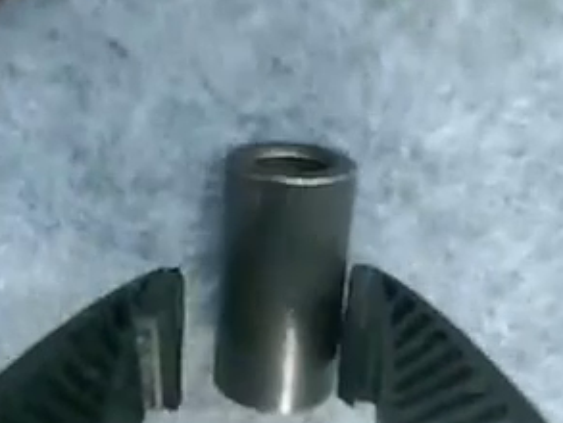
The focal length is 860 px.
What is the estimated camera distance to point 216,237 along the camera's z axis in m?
0.130

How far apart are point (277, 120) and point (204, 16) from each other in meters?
0.018

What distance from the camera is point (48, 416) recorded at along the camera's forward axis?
0.098 m

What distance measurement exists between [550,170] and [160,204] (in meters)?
0.058

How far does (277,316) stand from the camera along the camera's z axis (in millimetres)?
116

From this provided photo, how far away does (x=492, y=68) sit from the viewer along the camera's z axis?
0.401 feet

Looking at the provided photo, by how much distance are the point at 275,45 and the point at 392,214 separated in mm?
31

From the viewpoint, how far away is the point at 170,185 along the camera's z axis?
0.127 meters

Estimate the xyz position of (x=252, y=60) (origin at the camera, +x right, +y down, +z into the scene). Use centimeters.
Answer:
(-0.4, -2.1, 12.1)

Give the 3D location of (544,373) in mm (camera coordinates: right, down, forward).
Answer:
(42, 26, 138)

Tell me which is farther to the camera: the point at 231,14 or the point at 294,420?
the point at 294,420

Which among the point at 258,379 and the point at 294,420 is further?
the point at 294,420

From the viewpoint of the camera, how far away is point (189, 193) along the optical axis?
0.128 meters

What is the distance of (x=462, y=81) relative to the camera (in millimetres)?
123

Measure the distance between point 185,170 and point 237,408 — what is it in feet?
0.131

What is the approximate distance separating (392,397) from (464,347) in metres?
0.013

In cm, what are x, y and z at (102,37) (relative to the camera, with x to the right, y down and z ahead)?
(-2.5, -2.4, 12.0)

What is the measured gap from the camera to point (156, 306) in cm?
11.5

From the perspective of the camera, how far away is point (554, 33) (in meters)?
0.121

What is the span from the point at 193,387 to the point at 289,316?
3.0 cm
